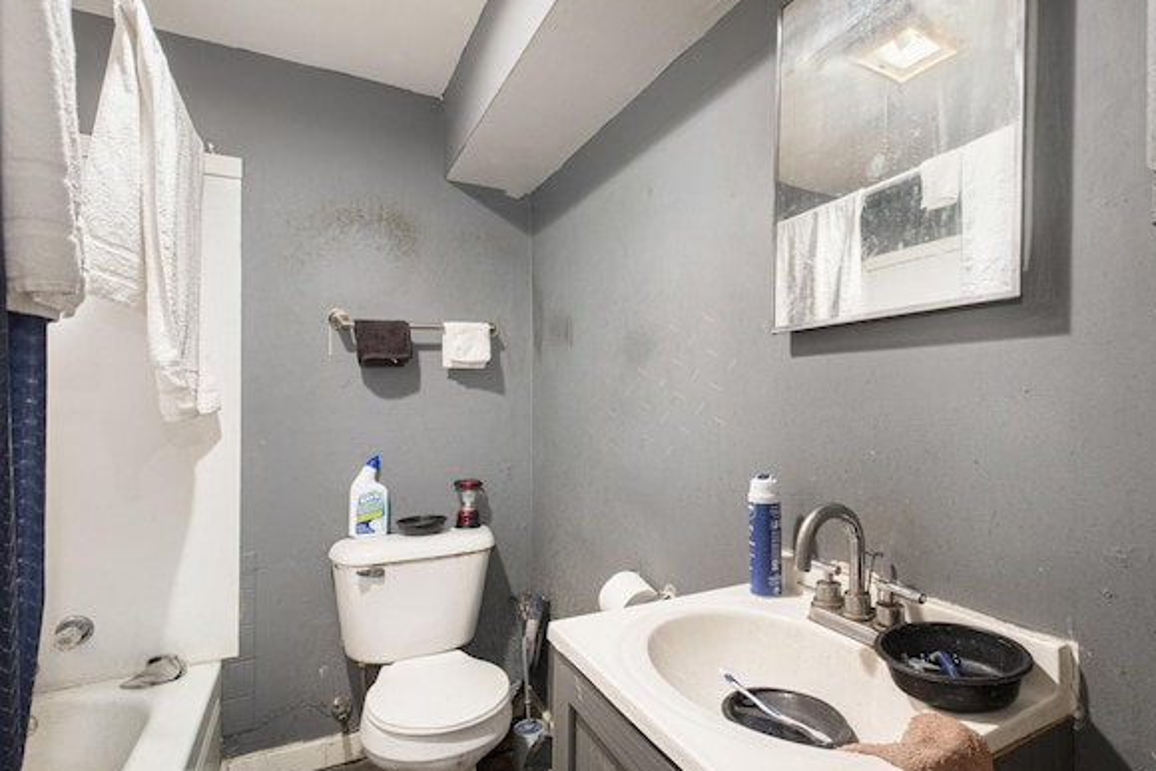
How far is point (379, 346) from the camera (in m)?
1.953
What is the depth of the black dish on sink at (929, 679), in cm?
69.0
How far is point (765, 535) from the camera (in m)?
0.987
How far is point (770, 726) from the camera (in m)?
0.785
